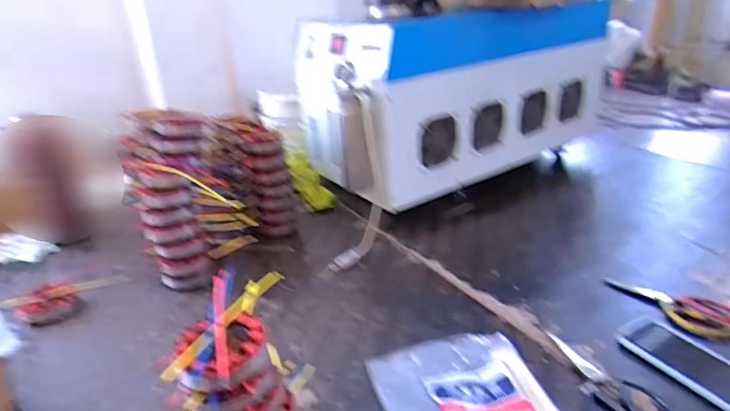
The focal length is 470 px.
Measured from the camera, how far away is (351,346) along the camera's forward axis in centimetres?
71.6

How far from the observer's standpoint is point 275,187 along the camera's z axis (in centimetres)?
99.2

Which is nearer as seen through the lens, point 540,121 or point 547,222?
point 547,222

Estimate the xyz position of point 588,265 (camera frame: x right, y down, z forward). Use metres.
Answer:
(0.403, 0.109, 0.853)

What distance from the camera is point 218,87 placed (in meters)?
1.589

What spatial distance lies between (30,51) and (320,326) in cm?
175.9

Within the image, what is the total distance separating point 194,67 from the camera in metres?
1.551

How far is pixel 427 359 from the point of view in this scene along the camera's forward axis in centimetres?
66.0

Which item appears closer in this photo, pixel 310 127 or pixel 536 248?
pixel 536 248

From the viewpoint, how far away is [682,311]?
2.379 feet

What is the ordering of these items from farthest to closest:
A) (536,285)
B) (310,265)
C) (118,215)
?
(118,215) → (310,265) → (536,285)

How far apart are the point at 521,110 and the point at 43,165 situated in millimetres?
1087

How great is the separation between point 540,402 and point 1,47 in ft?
6.850

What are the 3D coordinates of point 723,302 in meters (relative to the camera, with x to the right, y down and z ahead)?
(0.565, 0.152, 0.744)

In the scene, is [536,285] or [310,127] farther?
[310,127]

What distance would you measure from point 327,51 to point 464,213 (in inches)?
19.28

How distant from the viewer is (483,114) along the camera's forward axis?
3.548 feet

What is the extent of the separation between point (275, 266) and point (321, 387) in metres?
0.345

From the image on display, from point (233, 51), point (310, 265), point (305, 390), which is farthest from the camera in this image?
point (233, 51)

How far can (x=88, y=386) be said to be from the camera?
2.113ft

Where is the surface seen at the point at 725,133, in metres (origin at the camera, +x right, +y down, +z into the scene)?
(1.199, -0.240, 1.569)

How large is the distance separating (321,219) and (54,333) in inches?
22.45

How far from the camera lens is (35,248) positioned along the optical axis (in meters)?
1.010
